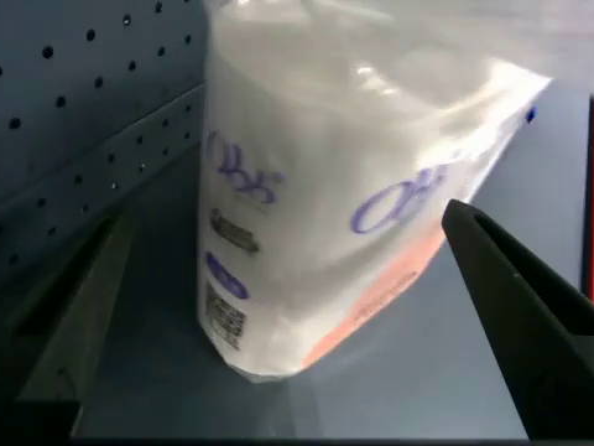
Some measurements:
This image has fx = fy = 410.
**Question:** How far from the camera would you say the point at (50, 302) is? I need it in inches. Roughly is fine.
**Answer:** The point at (50, 302) has a depth from the camera of 3 inches.

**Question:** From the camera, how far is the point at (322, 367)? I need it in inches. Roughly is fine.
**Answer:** Looking through the camera, the point at (322, 367) is about 8 inches away.

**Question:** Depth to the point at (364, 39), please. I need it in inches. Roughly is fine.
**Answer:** The camera is separated from the point at (364, 39) by 4 inches.

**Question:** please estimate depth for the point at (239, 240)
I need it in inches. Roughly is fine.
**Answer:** The distance from the camera to the point at (239, 240) is 5 inches.

